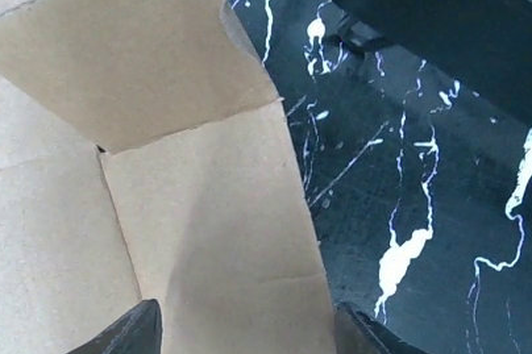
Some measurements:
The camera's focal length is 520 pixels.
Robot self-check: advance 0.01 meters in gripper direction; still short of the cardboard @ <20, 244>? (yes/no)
yes
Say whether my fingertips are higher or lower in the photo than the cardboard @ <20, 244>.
The fingertips are lower in the photo.
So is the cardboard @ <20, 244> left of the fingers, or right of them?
Pretty sure it's left.
